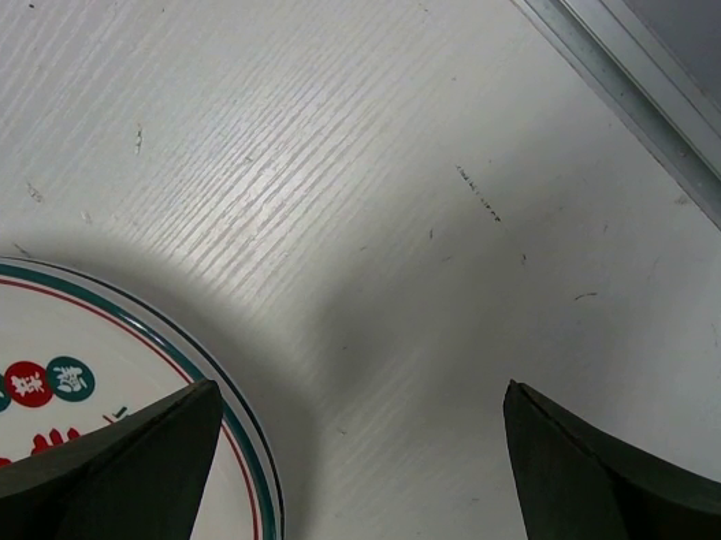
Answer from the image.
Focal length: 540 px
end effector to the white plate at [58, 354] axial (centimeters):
3
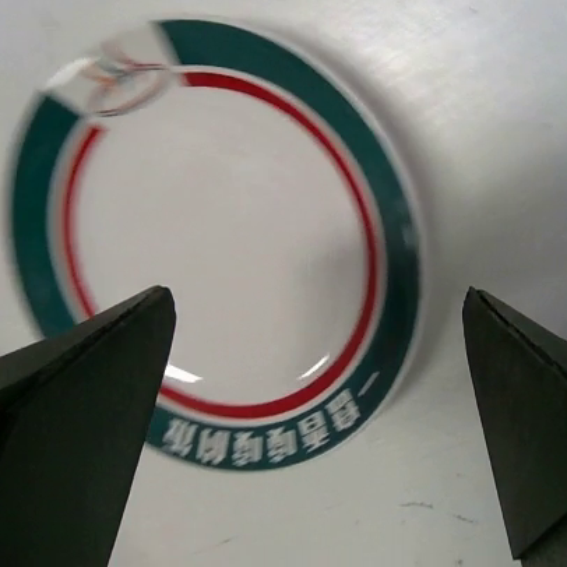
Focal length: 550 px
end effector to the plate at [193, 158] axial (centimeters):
9
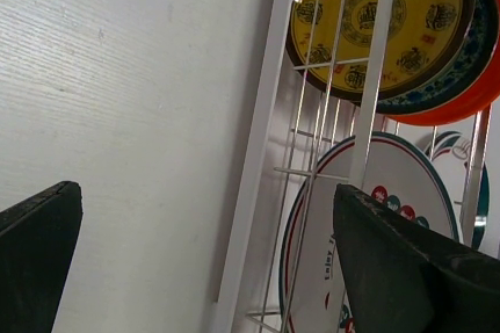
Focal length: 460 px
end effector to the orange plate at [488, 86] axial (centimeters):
20
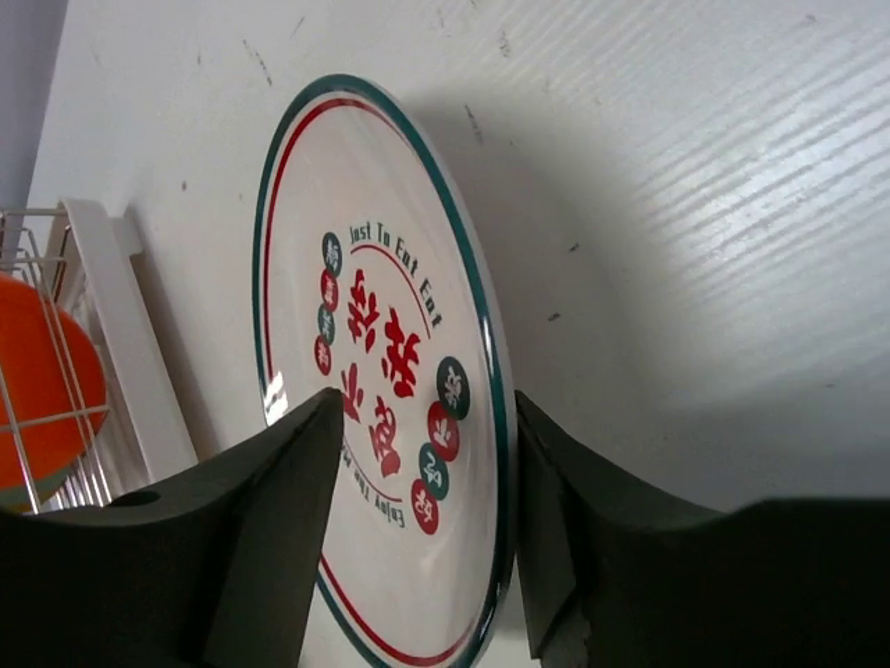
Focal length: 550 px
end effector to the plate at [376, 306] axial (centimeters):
4
